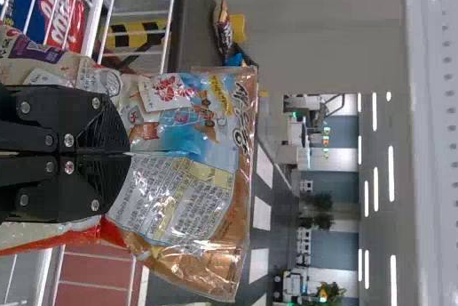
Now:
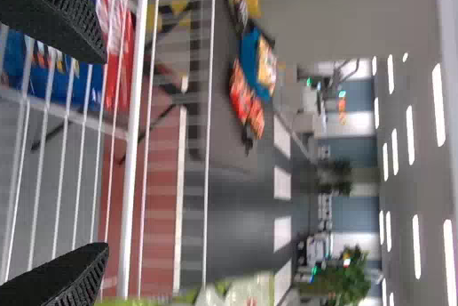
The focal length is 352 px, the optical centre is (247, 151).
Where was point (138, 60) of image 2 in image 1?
[85, 52]
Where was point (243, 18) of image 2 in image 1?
[227, 40]
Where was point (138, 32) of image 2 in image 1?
[89, 22]
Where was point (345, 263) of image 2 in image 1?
[322, 300]
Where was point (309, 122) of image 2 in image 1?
[293, 154]
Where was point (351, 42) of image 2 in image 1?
[335, 74]
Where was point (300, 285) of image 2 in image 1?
out of view
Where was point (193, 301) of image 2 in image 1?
out of view
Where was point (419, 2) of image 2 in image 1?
[402, 40]
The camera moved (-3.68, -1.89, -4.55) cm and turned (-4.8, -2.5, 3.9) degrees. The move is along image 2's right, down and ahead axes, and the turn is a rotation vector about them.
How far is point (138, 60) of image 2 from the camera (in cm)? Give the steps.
Match in image 1: (85, 52)
Lens distortion: small
Without the rotation = (85, 52) rotated by (4.8, 2.5, -3.9) degrees = (92, 33)
Shift in x = 92 - 138 = -46 px
Pixels from centre = 92 - 247 = -155 px
Depth = (focal length · move right - pixels from centre · move ahead) / shift = (352 · (-3.68) - (-155) · (-4.55)) / (-46) = (-1295.36 - 705.25) / (-46) = -2000.61 / (-46) = 43.5 cm
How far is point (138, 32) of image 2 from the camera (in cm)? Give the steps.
Match in image 1: (89, 22)
Lens distortion: small
Without the rotation = (89, 22) rotated by (4.8, 2.5, -3.9) degrees = (93, 1)
Shift in x = 93 - 138 = -45 px
Pixels from centre = 93 - 247 = -154 px
Depth = (focal length · move right - pixels from centre · move ahead) / shift = (352 · (-3.68) - (-154) · (-4.55)) / (-45) = (-1295.36 - 700.7) / (-45) = -1996.06 / (-45) = 44.4 cm
